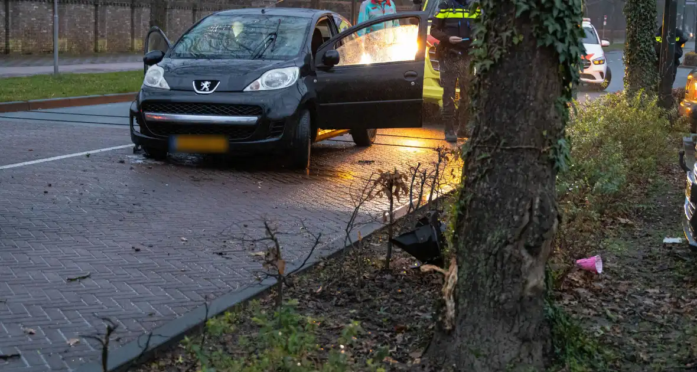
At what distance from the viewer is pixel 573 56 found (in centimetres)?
385

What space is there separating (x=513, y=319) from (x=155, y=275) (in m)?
2.39

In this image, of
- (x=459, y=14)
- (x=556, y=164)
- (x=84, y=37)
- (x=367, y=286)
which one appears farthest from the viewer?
(x=84, y=37)

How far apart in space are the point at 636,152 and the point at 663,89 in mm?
5623

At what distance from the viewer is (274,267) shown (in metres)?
4.54

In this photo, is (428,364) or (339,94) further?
(339,94)

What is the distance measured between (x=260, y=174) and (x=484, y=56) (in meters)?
5.58

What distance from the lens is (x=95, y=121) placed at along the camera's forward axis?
1349 cm

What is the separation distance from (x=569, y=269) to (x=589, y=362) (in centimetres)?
107

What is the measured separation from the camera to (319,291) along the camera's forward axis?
5.07 m

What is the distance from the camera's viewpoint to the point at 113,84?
19094mm

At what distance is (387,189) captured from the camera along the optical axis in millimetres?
5410

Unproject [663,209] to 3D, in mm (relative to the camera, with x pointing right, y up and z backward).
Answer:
(2817, -214, -7910)

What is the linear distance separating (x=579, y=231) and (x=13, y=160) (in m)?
5.98

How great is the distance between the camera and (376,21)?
31.9ft

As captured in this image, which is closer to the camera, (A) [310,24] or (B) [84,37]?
(A) [310,24]

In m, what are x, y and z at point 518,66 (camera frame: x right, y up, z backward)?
(0.74, 0.52, -3.83)

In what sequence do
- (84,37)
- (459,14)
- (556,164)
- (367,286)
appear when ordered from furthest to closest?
(84,37), (459,14), (367,286), (556,164)

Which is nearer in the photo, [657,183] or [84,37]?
[657,183]

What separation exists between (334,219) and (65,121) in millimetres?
7548

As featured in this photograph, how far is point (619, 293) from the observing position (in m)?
5.33

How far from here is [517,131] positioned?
12.7 feet

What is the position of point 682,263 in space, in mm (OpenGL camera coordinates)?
(2271, -524, -6004)
